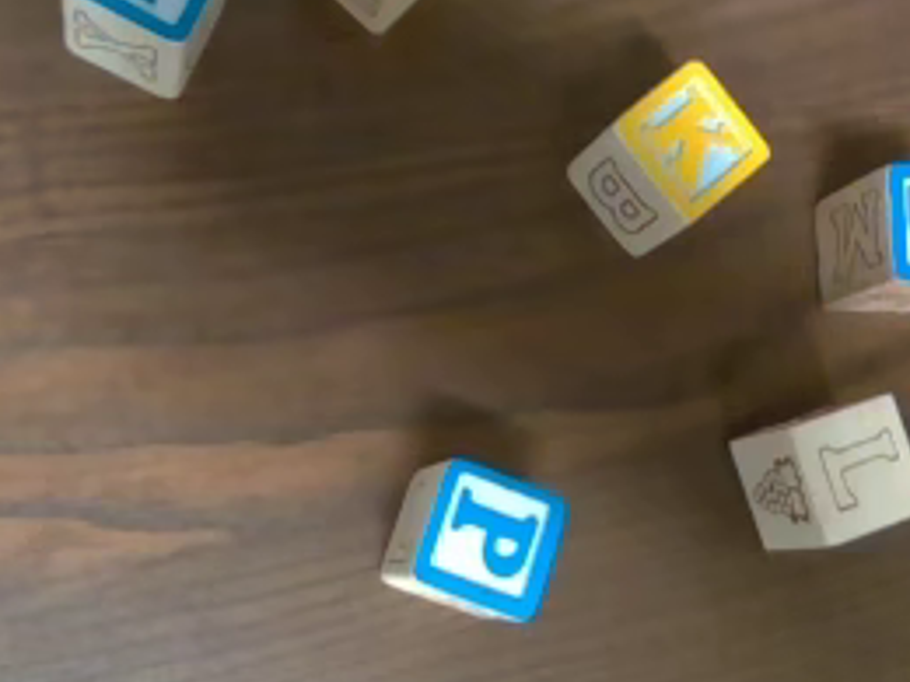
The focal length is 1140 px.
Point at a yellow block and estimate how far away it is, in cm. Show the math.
Location: (694, 141)
Opposite edges: (655, 93), (730, 186)
Apparent size = √((730 − 655)² + (186 − 93)²) = 119 px
Physical size ≈ 2.8 cm
Depth = focal length × physical size ÷ apparent size = 1140 × 2.8 ÷ 119 = 26.8 cm
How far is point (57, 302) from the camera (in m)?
0.270
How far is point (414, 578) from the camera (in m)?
0.253
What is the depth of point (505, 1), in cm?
29.7
